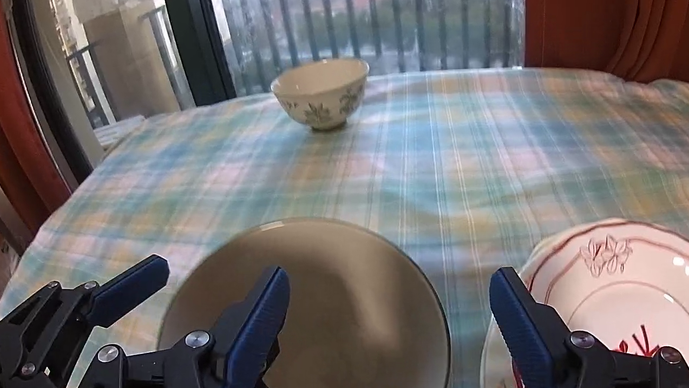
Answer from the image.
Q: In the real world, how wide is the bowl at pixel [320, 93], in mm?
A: around 100 mm
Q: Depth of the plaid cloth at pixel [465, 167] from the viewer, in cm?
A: around 33.0 cm
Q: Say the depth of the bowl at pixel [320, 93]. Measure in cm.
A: around 34.7 cm
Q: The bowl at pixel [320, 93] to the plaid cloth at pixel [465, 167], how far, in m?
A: around 0.172 m
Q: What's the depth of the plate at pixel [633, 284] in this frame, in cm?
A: around 16.6 cm
